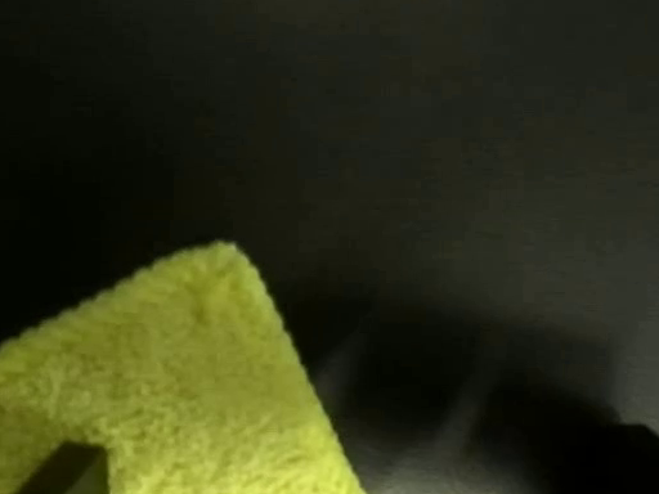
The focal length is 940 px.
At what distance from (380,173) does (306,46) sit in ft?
0.076

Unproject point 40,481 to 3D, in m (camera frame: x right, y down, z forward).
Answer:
(-0.040, 0.033, 0.126)

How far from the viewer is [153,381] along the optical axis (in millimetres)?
146

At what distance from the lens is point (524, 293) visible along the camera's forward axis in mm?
166

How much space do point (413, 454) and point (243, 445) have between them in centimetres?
3.1

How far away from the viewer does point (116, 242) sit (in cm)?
14.6

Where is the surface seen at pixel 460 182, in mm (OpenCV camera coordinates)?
(20, -10, 160)

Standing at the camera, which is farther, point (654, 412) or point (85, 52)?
point (654, 412)

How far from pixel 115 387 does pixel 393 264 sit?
0.049 m

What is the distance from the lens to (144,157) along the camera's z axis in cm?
14.5

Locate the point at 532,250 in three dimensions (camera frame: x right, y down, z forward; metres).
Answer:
(0.033, 0.001, 0.165)

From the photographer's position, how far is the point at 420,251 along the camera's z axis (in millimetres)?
160

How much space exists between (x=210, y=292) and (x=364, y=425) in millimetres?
36

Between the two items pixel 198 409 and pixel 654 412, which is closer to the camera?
pixel 198 409

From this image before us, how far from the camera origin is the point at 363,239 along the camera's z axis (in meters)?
0.157

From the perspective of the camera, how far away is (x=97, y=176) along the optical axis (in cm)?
14.3

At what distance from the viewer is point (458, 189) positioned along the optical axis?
6.30 inches

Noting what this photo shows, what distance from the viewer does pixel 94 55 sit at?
14.1cm

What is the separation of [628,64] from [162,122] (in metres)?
0.076

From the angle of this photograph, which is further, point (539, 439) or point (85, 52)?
point (539, 439)

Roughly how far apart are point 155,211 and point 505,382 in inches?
2.62
